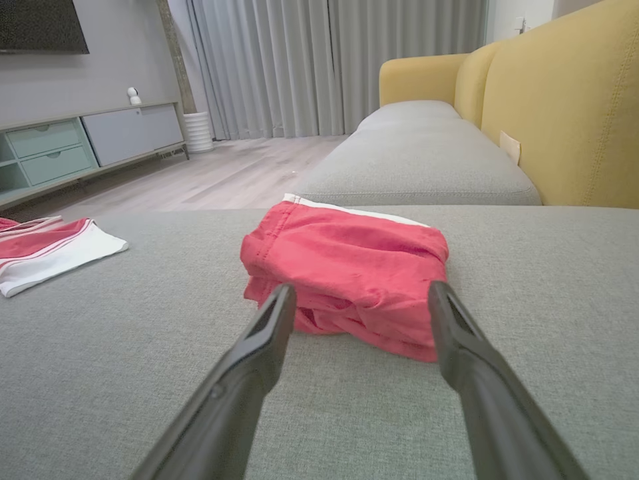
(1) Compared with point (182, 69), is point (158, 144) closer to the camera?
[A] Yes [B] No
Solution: [A] Yes
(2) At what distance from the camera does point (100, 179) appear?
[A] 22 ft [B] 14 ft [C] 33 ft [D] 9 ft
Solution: [D] 9 ft
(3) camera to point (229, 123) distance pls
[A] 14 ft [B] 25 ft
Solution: [A] 14 ft
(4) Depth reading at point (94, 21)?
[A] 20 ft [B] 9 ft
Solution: [B] 9 ft
